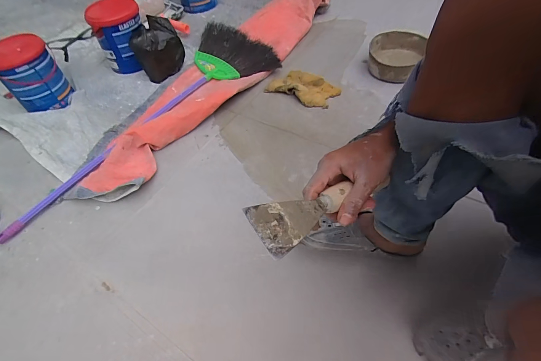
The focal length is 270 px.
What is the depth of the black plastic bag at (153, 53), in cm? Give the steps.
Edge pixels: (146, 16), (180, 70)
Physical span: about 21.9 cm
Apparent span = sqrt((180 - 146)^2 + (70 - 16)^2) = 64 px
Depth = focal length * physical span / apparent span = 270 * 21.9 / 64 = 92.4 cm
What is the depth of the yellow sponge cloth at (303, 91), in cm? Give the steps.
Edge pixels: (267, 84), (327, 106)
Physical span: about 20.5 cm
Apparent span = sqrt((327 - 267)^2 + (106 - 84)^2) = 64 px
Depth = focal length * physical span / apparent span = 270 * 20.5 / 64 = 86.5 cm
